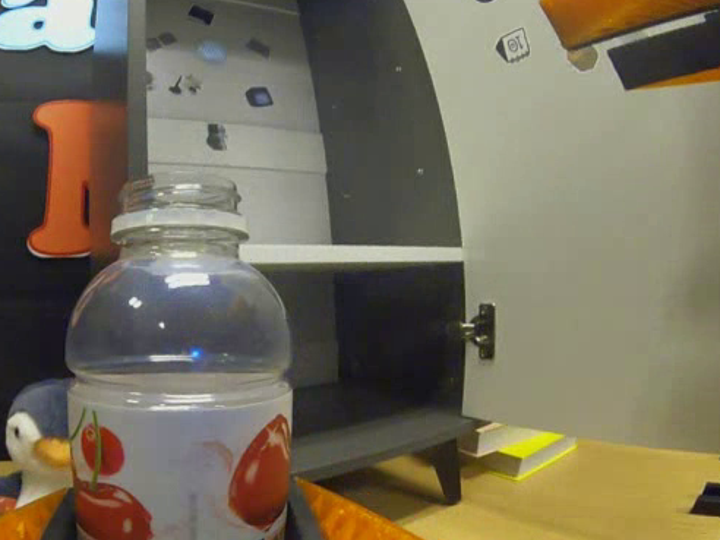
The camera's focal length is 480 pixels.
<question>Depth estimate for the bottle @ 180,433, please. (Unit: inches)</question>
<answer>I'd estimate 3.5in.</answer>
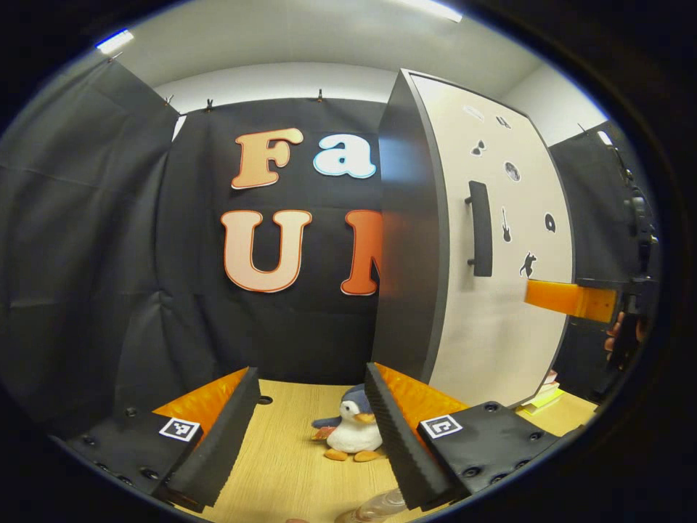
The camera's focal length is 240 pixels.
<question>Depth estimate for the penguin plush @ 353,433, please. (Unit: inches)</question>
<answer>I'd estimate 13.5in.</answer>
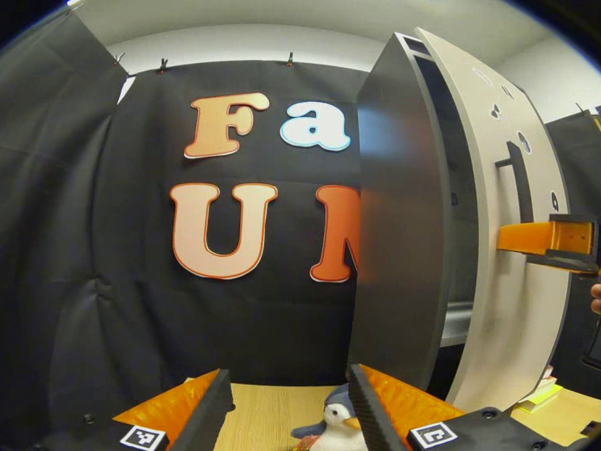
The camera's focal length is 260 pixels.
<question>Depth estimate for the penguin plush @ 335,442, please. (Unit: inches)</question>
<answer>I'd estimate 11.0in.</answer>
